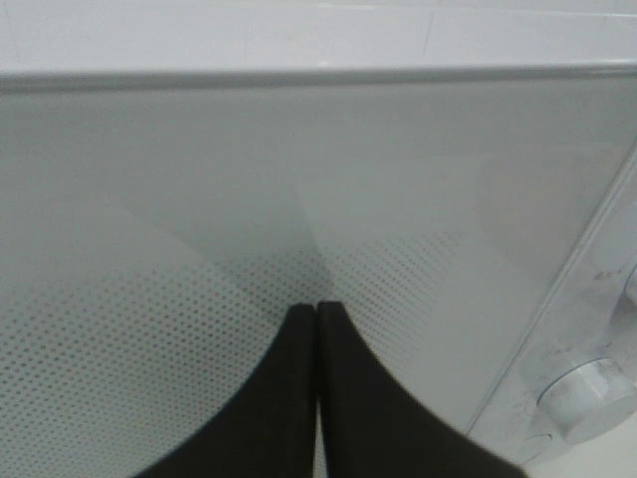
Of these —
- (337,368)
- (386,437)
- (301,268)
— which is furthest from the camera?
(301,268)

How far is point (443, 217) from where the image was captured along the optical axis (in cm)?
12.9

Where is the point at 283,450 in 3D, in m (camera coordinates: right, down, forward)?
(-0.004, 0.030, 0.063)

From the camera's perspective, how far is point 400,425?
0.227 feet

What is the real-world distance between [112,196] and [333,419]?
0.06 m

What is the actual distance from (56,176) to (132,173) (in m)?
0.01

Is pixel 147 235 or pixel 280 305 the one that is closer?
pixel 147 235

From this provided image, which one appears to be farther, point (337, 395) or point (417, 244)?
point (417, 244)

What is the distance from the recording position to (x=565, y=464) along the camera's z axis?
30.8 centimetres

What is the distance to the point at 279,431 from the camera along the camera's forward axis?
0.224 feet

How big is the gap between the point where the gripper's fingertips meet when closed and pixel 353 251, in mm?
25

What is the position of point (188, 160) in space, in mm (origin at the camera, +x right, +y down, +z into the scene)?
(-25, -11, 96)

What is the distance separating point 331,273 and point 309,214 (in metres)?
0.02

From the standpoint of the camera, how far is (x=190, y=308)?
0.12 meters

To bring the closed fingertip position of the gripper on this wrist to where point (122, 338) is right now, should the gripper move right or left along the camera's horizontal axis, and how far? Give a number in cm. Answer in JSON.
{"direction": "left", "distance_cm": 4.6}

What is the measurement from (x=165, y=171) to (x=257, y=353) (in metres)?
0.06

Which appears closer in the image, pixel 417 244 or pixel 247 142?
pixel 247 142

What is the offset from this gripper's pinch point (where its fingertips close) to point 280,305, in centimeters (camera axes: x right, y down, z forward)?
(-0.9, -0.9, 0.7)

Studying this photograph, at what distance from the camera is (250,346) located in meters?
0.13

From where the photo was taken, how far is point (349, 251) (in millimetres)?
125

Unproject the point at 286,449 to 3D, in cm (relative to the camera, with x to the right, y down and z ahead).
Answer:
(-0.4, 3.0, 6.4)

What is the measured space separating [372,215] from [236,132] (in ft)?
0.14

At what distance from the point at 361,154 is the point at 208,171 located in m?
0.03

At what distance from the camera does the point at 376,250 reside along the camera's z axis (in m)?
0.13

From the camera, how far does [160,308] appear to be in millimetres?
115

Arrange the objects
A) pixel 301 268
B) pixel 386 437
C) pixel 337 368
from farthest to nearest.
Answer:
pixel 301 268
pixel 337 368
pixel 386 437
